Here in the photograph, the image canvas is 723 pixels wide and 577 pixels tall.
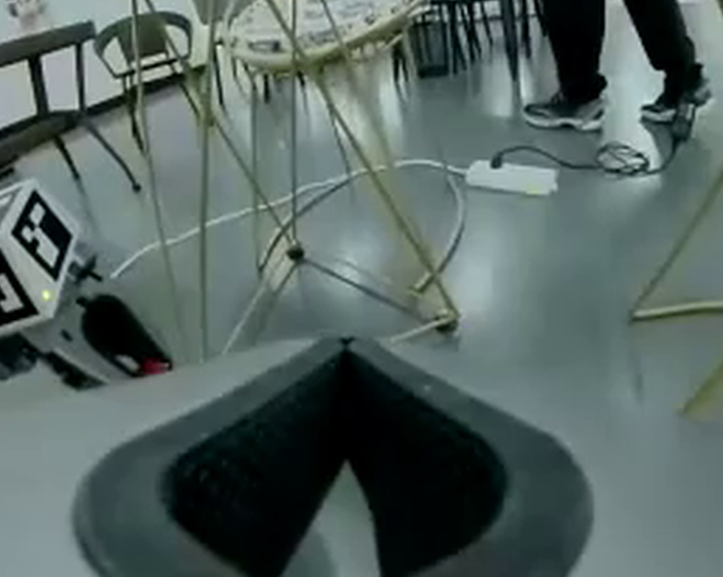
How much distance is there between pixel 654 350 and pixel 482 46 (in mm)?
2621

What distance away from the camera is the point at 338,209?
1.134 m

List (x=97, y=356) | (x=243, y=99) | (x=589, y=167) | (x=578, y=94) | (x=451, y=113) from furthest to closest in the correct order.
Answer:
(x=243, y=99) → (x=451, y=113) → (x=578, y=94) → (x=589, y=167) → (x=97, y=356)

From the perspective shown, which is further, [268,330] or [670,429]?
[268,330]

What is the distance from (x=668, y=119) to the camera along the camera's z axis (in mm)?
1151

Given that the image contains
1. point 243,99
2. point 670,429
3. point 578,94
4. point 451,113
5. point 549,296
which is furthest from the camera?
point 243,99

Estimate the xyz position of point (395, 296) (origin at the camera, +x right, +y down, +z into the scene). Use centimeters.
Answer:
(6.4, 1.7, 83.8)

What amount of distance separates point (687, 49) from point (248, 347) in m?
1.464

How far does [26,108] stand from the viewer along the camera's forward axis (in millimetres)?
2408

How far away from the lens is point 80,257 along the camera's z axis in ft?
0.980

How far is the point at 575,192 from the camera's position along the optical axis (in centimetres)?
97.5

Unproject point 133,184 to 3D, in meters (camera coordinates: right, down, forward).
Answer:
(-0.891, -0.360, 1.509)

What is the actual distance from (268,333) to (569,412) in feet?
1.705

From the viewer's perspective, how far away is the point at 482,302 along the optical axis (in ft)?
2.556

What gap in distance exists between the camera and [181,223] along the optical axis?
1225 millimetres

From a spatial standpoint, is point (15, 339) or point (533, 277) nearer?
point (15, 339)

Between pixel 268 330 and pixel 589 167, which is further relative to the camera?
pixel 589 167

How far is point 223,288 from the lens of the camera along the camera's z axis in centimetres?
94.4

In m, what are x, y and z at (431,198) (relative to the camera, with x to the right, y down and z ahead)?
(0.185, -0.228, 1.090)

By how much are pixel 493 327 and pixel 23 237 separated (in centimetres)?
66.9

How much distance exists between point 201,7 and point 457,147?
1.788m

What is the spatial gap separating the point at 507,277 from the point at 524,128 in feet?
2.574

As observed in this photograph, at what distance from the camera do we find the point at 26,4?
946mm
